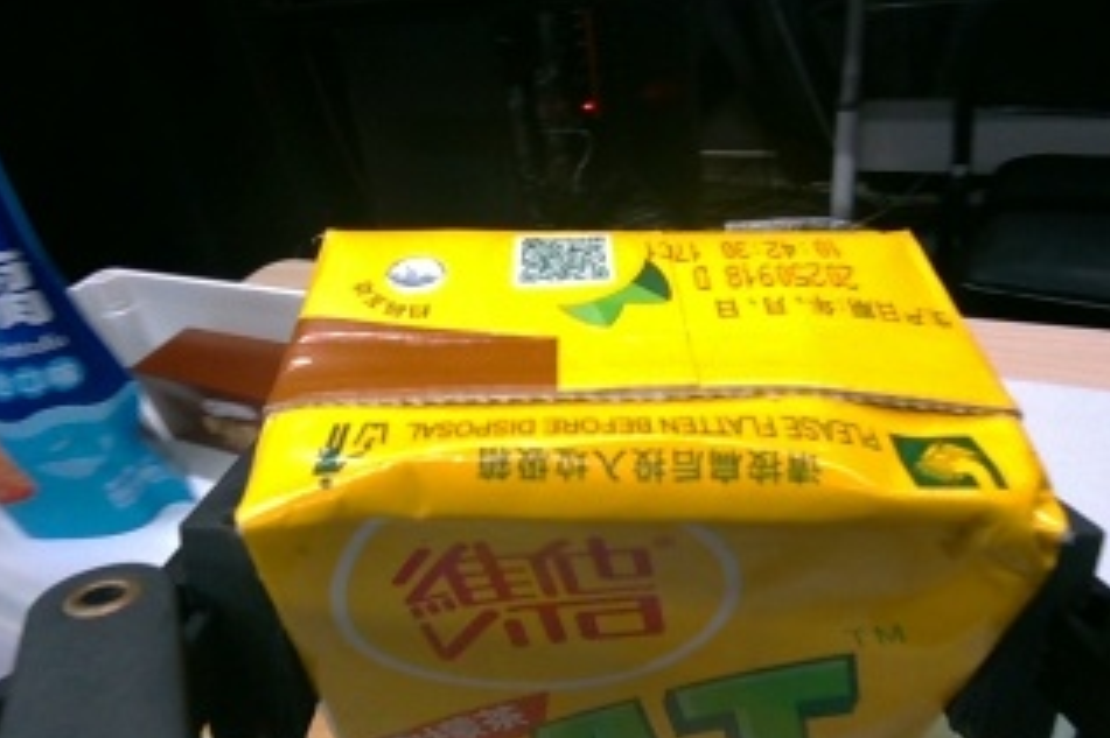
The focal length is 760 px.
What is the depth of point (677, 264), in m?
0.082
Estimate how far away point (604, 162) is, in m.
2.129
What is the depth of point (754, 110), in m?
2.023
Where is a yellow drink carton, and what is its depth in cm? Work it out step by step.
Position in the image: (653, 550)
Edge pixels: (236, 521), (1069, 521)
Size in pixels = 1069 - 236 = 833 px
Physical size ~ 6.8 cm
Depth = focal length * physical size / size in pixels = 760 * 6.8 / 833 = 6.2 cm
